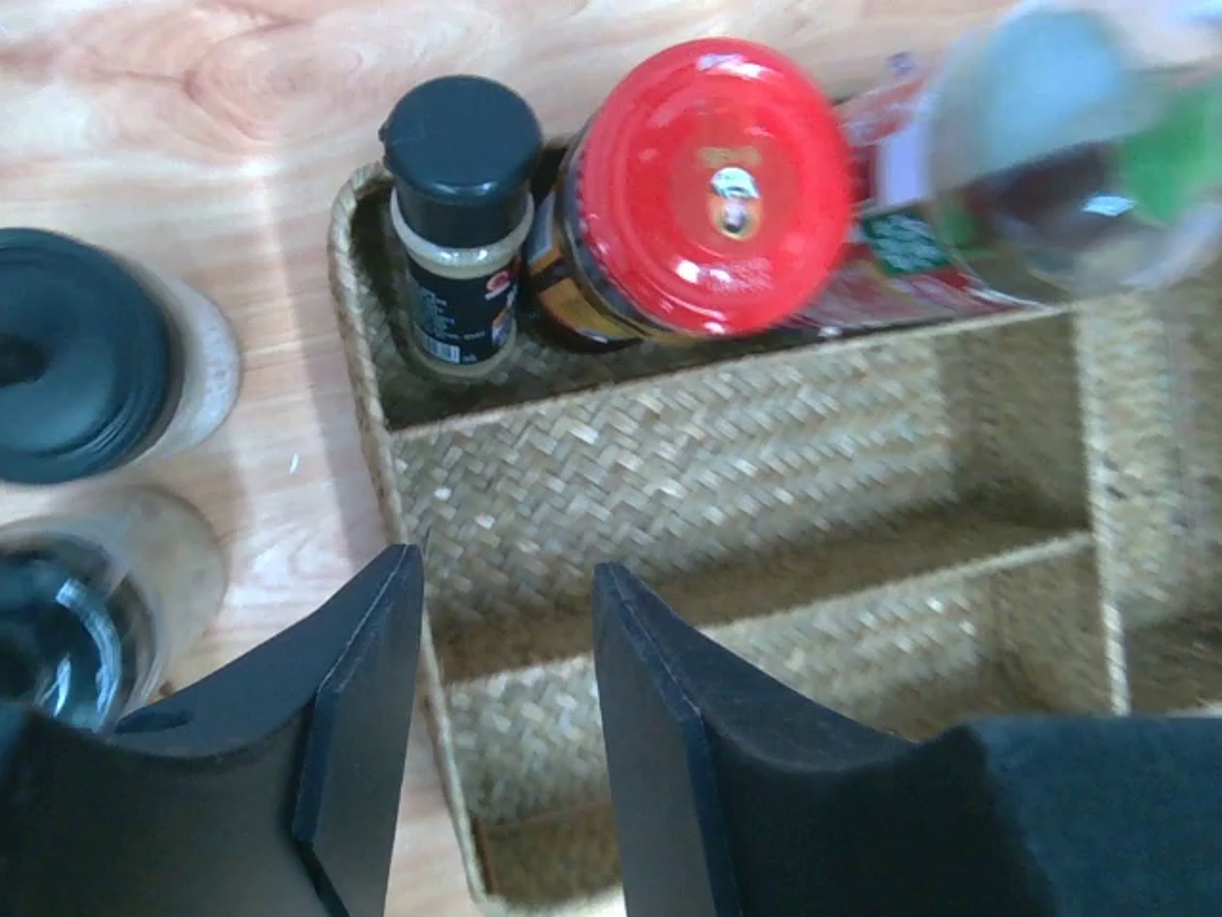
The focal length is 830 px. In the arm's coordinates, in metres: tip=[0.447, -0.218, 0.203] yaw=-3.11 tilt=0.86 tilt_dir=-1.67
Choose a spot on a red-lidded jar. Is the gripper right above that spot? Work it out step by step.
Red-lidded jar: at (692, 220)
Where the gripper would land: (442, 506)
Gap right in the picture ≈ 0.044 m
Gap up in the picture ≈ 0.073 m
Picture right, in the arm's axes = (cos(yaw), sin(yaw)) = (cos(-3.11), sin(-3.11)) = (-1.000, -0.032)
Picture up, in the arm's axes = (-sin(yaw), cos(yaw)) = (0.032, -1.000)
Move = gap right × picture right + gap up × picture up = 0.044 × (-1.000, -0.032) + 0.073 × (0.032, -1.000) = (-0.042, -0.074) m
Target = tip + move = (0.447, -0.218) + (-0.042, -0.074) = (0.405, -0.292) m
Length of the move = √((-0.042)² + (-0.074)²) = 0.085 m
Lined up (within 0.02 m)? 0.085 ≥ 0.02, so no
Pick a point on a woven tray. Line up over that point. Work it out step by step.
Woven tray: at (961, 514)
Where the gripper would land: (442, 506)
Gap right in the picture ≈ 0.215 m
Gap up in the picture ≈ -0.002 m
Picture right, in the arm's axes = (cos(yaw), sin(yaw)) = (cos(-3.11), sin(-3.11)) = (-1.000, -0.032)
Picture up, in the arm's axes = (-sin(yaw), cos(yaw)) = (0.032, -1.000)
Move = gap right × picture right + gap up × picture up = 0.215 × (-1.000, -0.032) + (-0.002) × (0.032, -1.000) = (-0.215, -0.005) m
Target = tip + move = (0.447, -0.218) + (-0.215, -0.005) = (0.232, -0.223) m
Length of the move = √((-0.215)² + (-0.005)²) = 0.215 m
Already lined up (within 0.02 m)? 0.215 ≥ 0.02, so no
